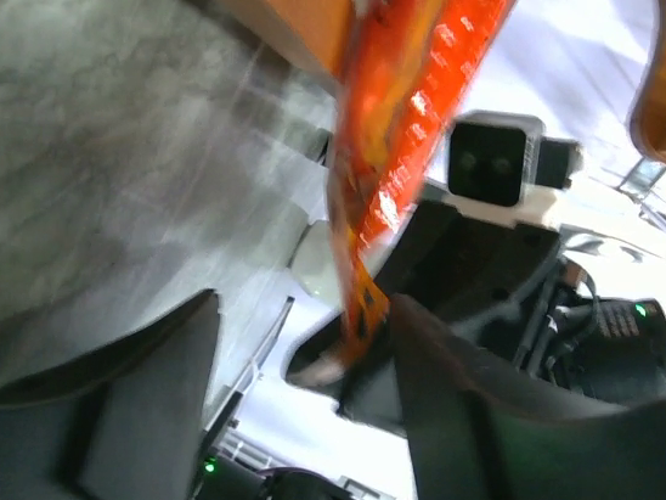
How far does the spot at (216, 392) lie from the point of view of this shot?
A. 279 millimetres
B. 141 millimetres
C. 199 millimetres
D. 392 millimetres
D. 392 millimetres
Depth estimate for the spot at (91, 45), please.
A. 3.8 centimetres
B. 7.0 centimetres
B. 7.0 centimetres
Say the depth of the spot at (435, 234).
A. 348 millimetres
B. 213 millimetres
B. 213 millimetres
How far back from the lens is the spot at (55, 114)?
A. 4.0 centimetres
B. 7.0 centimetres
B. 7.0 centimetres
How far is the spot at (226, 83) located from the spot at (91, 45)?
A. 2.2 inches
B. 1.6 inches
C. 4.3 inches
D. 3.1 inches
A. 2.2 inches
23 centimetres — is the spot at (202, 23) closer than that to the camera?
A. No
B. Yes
B. Yes
